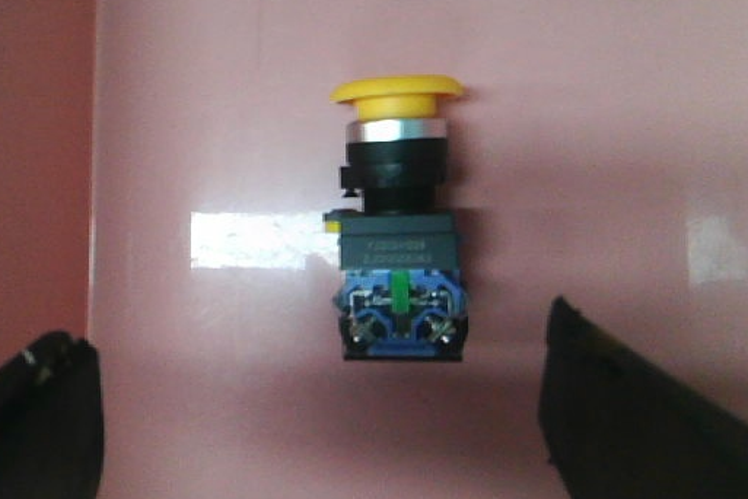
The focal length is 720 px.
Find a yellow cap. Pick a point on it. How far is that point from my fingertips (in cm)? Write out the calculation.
Where the fingertips would meet: at (319, 380), depth ≈ 11.7 cm
Yellow cap: at (391, 97), depth ≈ 19.8 cm
Forward = object depth − fingertip depth = 19.8 − 11.7 = 8.1 cm
Right of the fingertips ≈ 2.2 cm
Down from the fingertips ≈ -5.6 cm
Straight-line distance = √(forward² + right² + down²) = √(8.1² + 2.2² + (-5.6)²) = 10.1 cm
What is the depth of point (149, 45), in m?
0.247
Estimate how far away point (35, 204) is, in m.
0.217
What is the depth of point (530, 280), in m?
0.220
